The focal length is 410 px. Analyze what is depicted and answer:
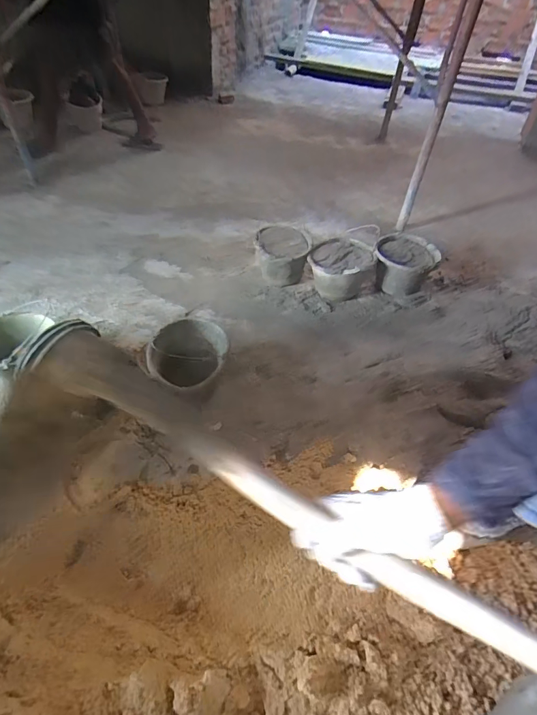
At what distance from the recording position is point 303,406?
125.1 centimetres

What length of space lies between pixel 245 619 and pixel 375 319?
1.070m

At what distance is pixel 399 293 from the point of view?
158.5 centimetres

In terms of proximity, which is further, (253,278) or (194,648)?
(253,278)

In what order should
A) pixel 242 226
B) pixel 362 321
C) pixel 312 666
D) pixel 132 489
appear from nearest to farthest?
pixel 312 666 → pixel 132 489 → pixel 362 321 → pixel 242 226

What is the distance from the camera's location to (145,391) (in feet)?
1.684

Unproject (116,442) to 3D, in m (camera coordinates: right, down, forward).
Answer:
(-0.414, 0.233, 1.113)

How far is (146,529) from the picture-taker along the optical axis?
0.938m

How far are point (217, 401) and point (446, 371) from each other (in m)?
0.758

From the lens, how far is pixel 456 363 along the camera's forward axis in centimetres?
136.8

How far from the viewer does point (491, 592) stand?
87.7 cm

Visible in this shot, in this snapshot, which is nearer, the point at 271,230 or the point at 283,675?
the point at 283,675

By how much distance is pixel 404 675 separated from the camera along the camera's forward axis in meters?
0.754

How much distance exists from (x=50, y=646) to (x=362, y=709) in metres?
0.563

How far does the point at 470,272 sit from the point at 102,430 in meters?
1.591

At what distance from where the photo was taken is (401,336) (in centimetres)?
146.5

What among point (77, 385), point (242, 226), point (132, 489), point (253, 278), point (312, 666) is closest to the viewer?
point (77, 385)

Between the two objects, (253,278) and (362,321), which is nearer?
(362,321)

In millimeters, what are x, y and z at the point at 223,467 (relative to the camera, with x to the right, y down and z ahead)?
(-50, 124, 460)

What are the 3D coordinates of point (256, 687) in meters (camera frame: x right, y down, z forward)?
(-0.021, 0.571, 0.705)

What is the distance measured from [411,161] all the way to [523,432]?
8.170 ft

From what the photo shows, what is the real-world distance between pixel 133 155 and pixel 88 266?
102.2 centimetres

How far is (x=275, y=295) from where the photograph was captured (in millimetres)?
1608
